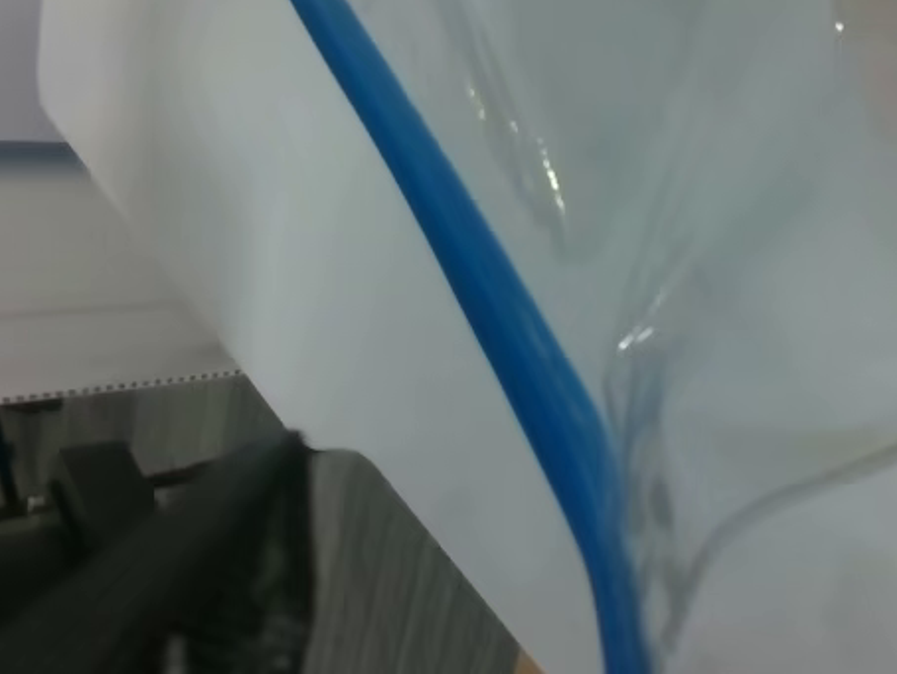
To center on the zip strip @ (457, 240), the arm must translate left.
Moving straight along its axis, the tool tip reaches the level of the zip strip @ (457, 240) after 9 in.
